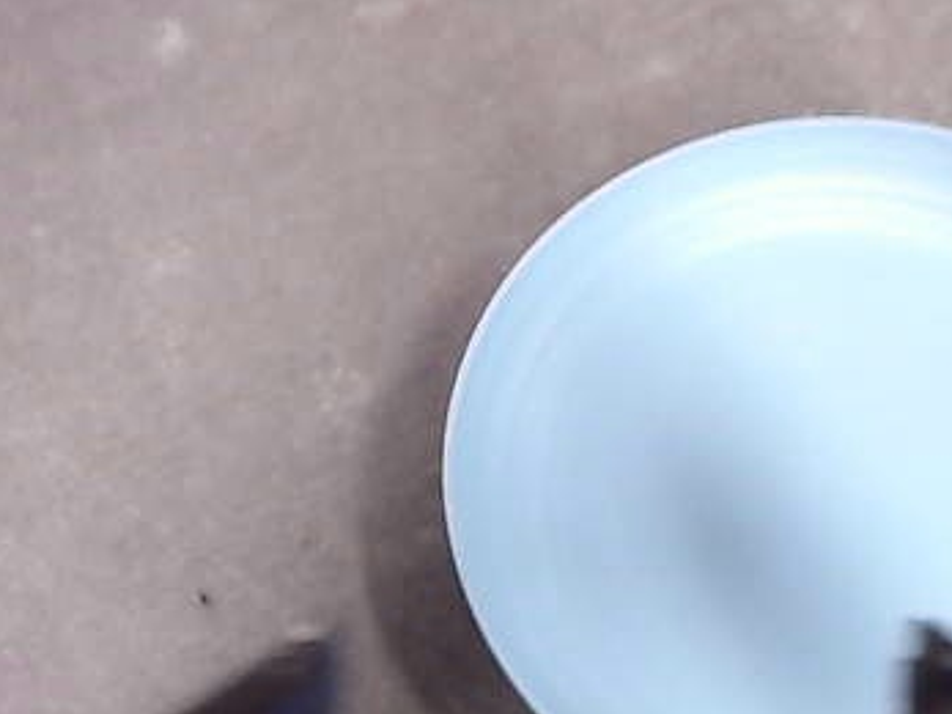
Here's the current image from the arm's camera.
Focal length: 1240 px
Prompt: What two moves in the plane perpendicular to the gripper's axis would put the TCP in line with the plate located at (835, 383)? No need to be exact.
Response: The sideways and vertical offset from the gripper's axis to the plate located at (835, 383) is 58 millimeters to the right and 38 millimeters down.

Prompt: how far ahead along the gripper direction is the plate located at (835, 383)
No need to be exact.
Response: In the pointing direction, the distance still to close between the jaws and the plate located at (835, 383) is 202 millimeters.

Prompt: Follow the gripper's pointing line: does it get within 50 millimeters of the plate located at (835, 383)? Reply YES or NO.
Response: NO.

